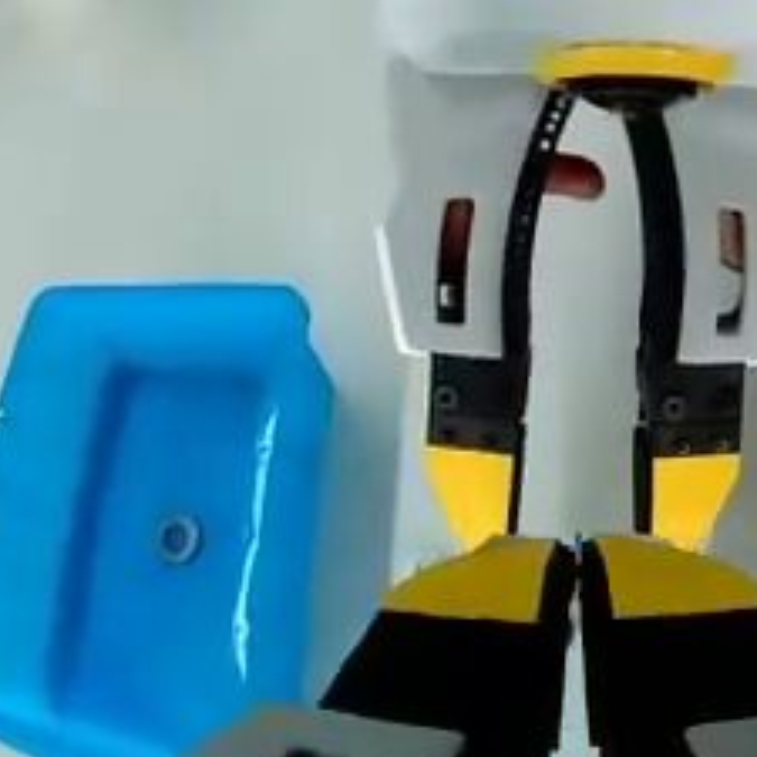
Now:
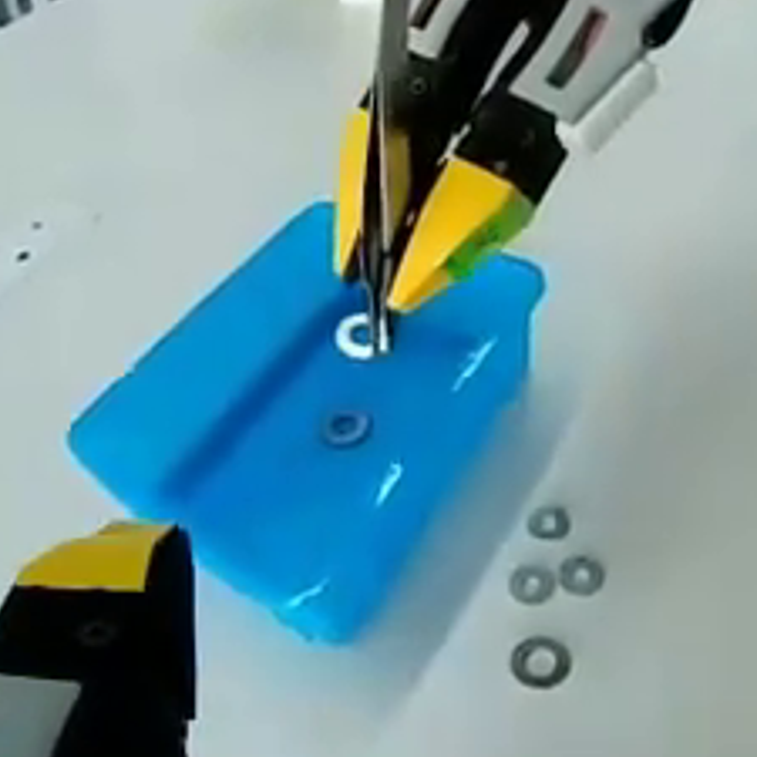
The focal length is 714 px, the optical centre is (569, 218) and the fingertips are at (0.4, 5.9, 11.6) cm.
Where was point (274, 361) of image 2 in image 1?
[81, 492]
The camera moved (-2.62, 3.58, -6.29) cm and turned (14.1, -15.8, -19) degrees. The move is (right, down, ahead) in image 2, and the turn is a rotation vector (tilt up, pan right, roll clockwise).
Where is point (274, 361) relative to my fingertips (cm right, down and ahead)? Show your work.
In image 1: (81, 492)
Lens distortion: noticeable, but triangulation still works here
With the camera's turn undone = (81, 492) rotated by (-14.1, 15.8, 19) degrees = (214, 511)
Parallax in y = 511 - 361 = 150 px
Pixels from centre = 511 - 218 = 293 px
Depth = (focal length · move down - pixels from centre · move ahead) / parallax = (714 · 3.58 - 293 · (-6.29)) / 150 = (2556.12 - (-1842.97)) / 150 = 4399.09 / 150 = 29.3 cm
Right of the camera ≈ -13.1 cm
Down from the camera ≈ 6.4 cm
Offset = (right, down, depth) - fingertips = (-13.1, 6.4, 29.3) - (0.4, 5.9, 11.6) = (-13.5, 0.5, 17.7) cm
Between the fingers? no
